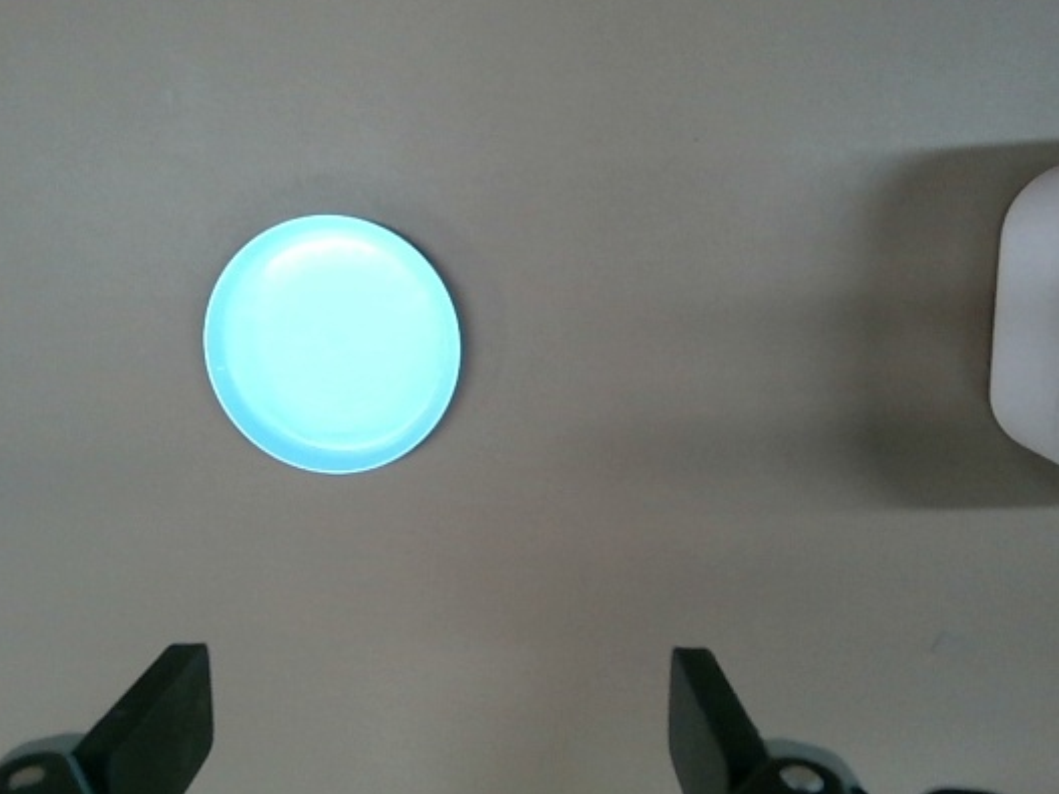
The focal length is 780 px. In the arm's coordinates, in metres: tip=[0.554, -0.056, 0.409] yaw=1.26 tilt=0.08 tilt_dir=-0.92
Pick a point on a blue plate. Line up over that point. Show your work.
Blue plate: at (332, 326)
Where the gripper would land: (501, 394)
Error right in the picture ≈ -0.122 m
Error up in the picture ≈ 0.051 m
Picture right, in the arm's axes = (cos(yaw), sin(yaw)) = (cos(1.26), sin(1.26)) = (0.306, 0.952)
Picture up, in the arm's axes = (-sin(yaw), cos(yaw)) = (-0.952, 0.306)
Move = error right × picture right + error up × picture up = -0.122 × (0.306, 0.952) + 0.051 × (-0.952, 0.306) = (-0.086, -0.101) m
New position = tip + move = (0.554, -0.056) + (-0.086, -0.101) = (0.468, -0.157) m
Length of the move = √((-0.086)² + (-0.101)²) = 0.133 m
Lined up already (within 0.02 m)? 0.133 ≥ 0.02, so no
